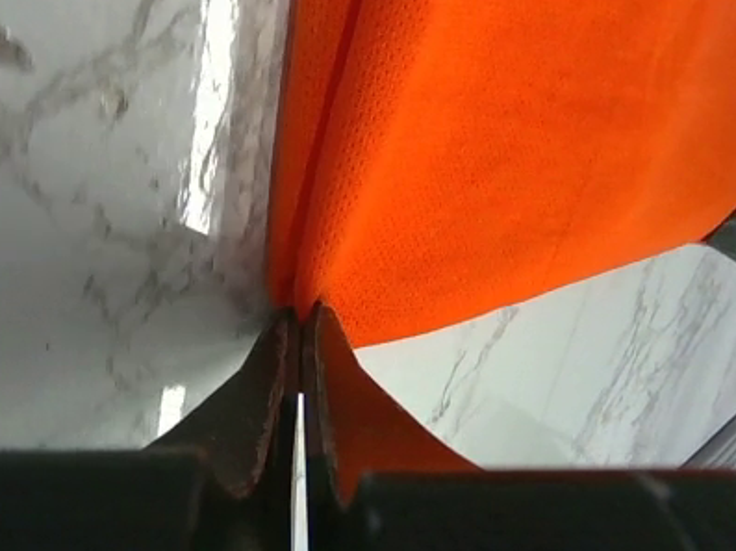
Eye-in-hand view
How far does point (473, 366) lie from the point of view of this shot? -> 9.2 in from the camera.
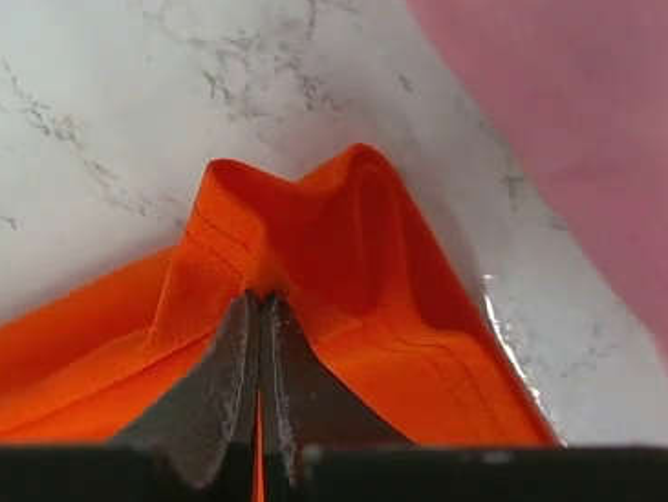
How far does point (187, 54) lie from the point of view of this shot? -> 7.5 in from the camera.
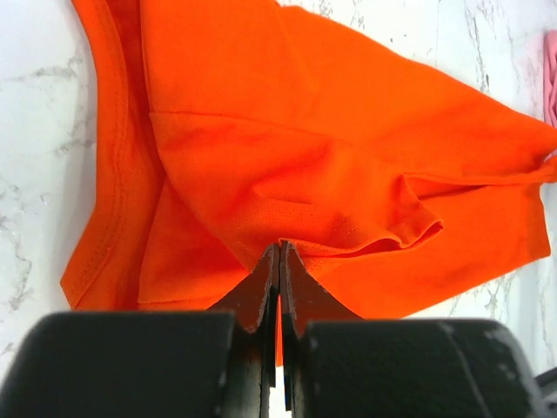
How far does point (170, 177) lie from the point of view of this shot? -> 6.8 in from the camera.
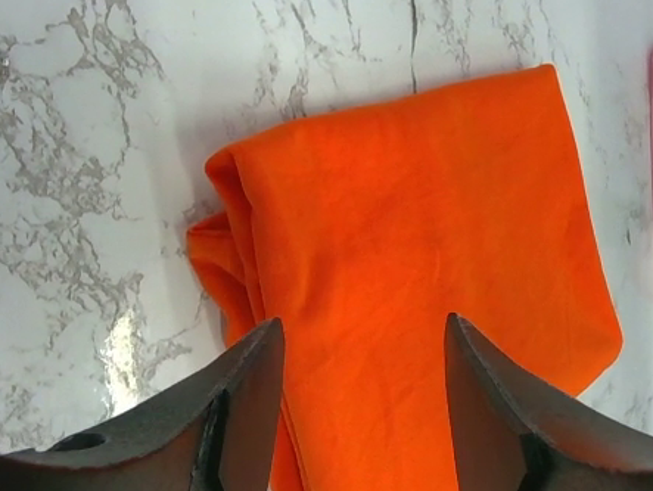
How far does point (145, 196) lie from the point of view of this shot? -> 8.5 in from the camera.
